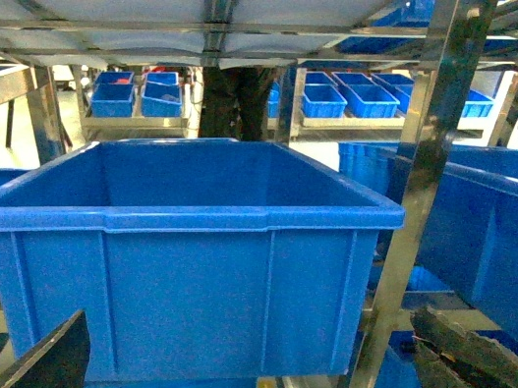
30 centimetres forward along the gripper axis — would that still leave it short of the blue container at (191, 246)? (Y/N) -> N
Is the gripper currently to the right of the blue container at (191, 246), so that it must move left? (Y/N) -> Y
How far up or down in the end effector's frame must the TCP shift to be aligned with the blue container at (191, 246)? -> down 8.7 centimetres
